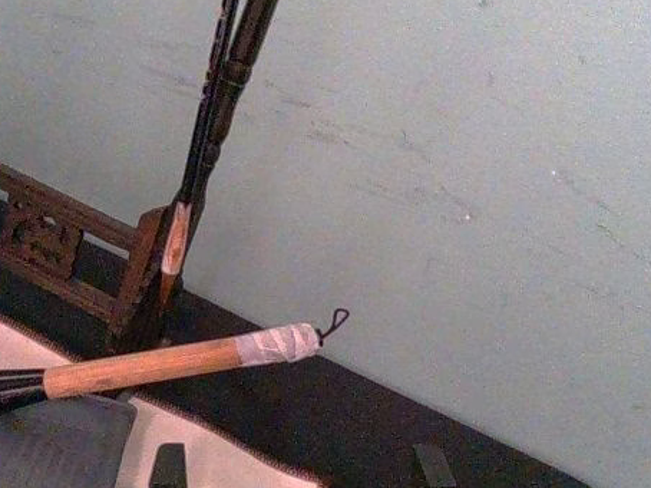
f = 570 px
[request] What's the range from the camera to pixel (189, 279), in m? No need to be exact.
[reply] 0.48 m.
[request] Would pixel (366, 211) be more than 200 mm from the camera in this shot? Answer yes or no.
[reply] Yes.
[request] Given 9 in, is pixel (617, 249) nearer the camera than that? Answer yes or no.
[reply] No.
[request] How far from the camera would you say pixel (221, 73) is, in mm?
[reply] 255 mm.
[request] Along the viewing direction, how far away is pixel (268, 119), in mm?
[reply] 430 mm.
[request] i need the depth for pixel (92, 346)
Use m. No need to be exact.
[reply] 0.35 m.
